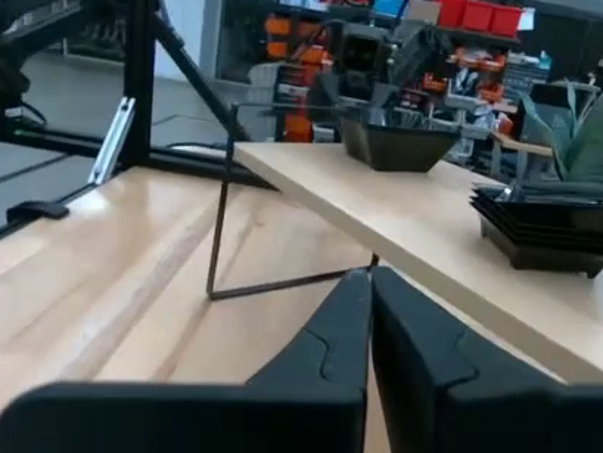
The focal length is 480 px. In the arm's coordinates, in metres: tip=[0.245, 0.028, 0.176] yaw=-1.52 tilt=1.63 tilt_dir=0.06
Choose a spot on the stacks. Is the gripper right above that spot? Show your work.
Stacks: at (559, 232)
Going straight down, the gripper lands: below the picture
Error right in the picture ≈ 0.109 m
Error up in the picture ≈ 0.118 m
Picture right, in the arm's axes = (cos(yaw), sin(yaw)) = (cos(-1.52), sin(-1.52)) = (0.051, -0.999)
Picture up, in the arm's axes = (-sin(yaw), cos(yaw)) = (0.999, 0.051)
Move = error right × picture right + error up × picture up = 0.109 × (0.051, -0.999) + 0.118 × (0.999, 0.051) = (0.123, -0.103) m
New position = tip + move = (0.245, 0.028) + (0.123, -0.103) = (0.368, -0.075) m
Length of the move = √(0.123² + (-0.103)²) = 0.160 m
Lined up (within 0.02 m)? 0.160 ≥ 0.02, so no
